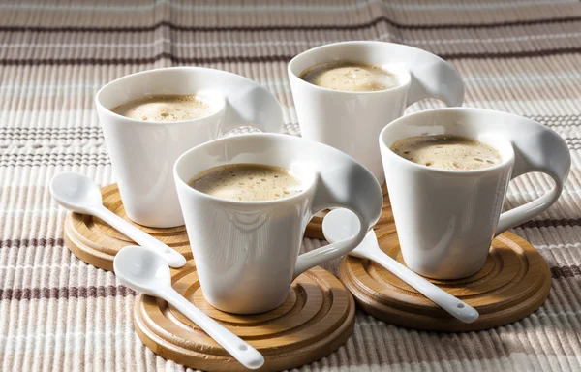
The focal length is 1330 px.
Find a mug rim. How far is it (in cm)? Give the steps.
Pixel: (243, 202)
Edges: (173, 168), (315, 177)
Apparent size = sqrt((315 - 173)**2 + (177 - 168)**2) = 142 px
True size ~ 8.1 cm
Depth = focal length * true size / apparent size = 1330 * 8.1 / 142 = 75.9 cm
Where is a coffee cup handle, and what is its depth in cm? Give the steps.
Pixel: (535, 159)
Edges: (524, 222), (541, 126)
Apparent size = sqrt((541 - 524)**2 + (222 - 126)**2) = 97 px
True size ~ 6.0 cm
Depth = focal length * true size / apparent size = 1330 * 6.0 / 97 = 82.3 cm
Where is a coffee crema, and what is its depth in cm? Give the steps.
Pixel: (247, 182)
Edges: (189, 181), (302, 185)
Apparent size = sqrt((302 - 189)**2 + (185 - 181)**2) = 113 px
True size ~ 6.7 cm
Depth = focal length * true size / apparent size = 1330 * 6.7 / 113 = 78.9 cm
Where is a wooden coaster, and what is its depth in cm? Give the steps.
Pixel: (481, 290)
Edges: (350, 290), (549, 284)
Apparent size = sqrt((549 - 350)**2 + (290 - 284)**2) = 199 px
True size ~ 12.3 cm
Depth = focal length * true size / apparent size = 1330 * 12.3 / 199 = 82.2 cm
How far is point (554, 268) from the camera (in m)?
0.869
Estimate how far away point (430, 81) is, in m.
0.953
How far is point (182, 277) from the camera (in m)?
0.825
